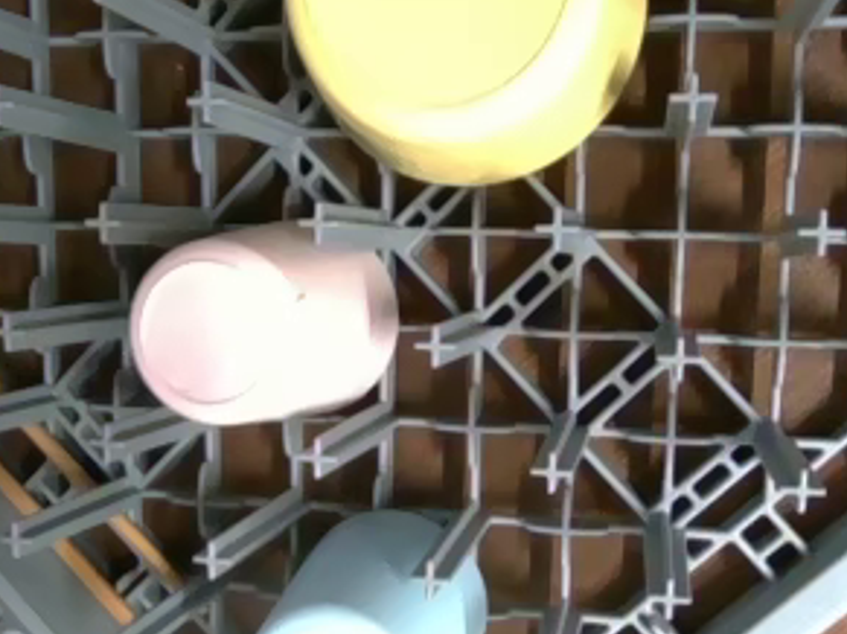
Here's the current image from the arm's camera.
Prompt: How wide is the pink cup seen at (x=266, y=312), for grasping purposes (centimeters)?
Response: 6 cm

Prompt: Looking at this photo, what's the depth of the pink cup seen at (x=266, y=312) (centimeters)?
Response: 29 cm

